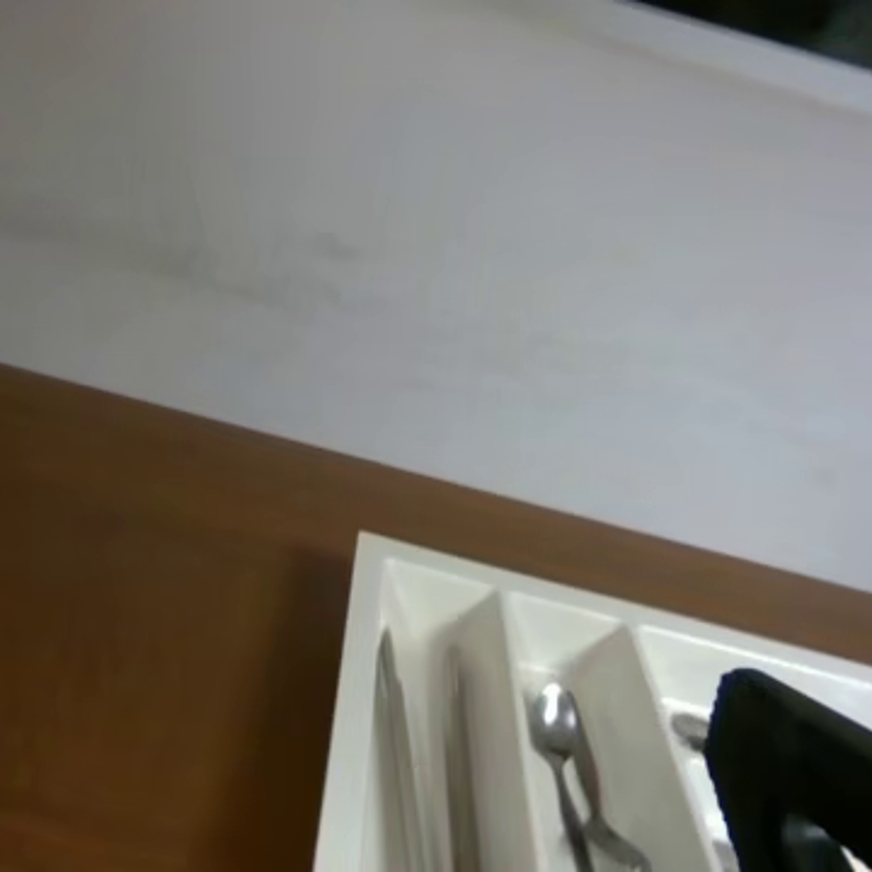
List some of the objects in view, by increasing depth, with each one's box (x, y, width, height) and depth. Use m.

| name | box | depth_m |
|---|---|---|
| silver knife | [446, 647, 36, 225] | 0.390 |
| silver knife | [375, 630, 54, 242] | 0.426 |
| silver spoon | [528, 683, 124, 189] | 0.454 |

